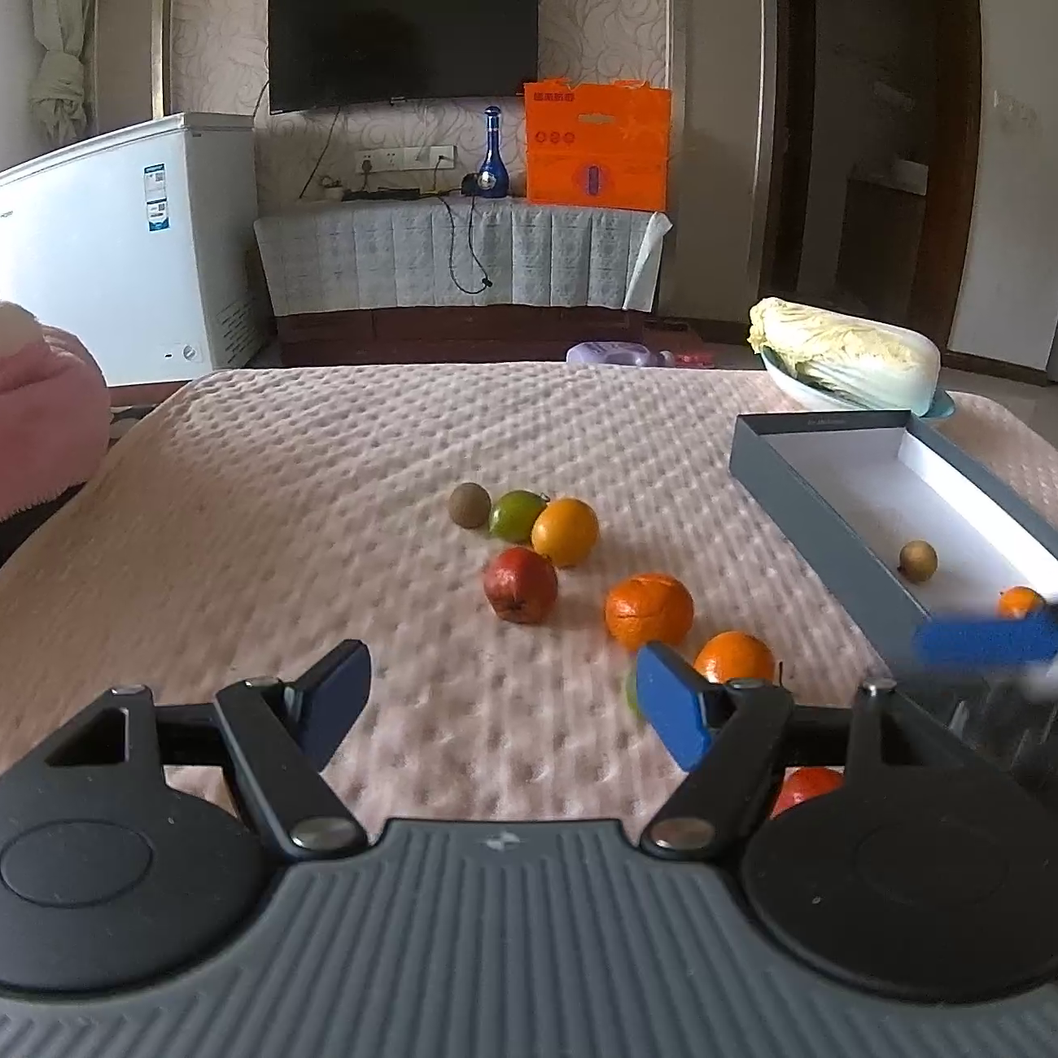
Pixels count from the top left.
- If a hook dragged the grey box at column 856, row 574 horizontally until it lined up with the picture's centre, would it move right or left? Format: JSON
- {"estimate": "left"}
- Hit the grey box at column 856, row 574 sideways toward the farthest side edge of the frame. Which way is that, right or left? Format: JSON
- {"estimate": "left"}
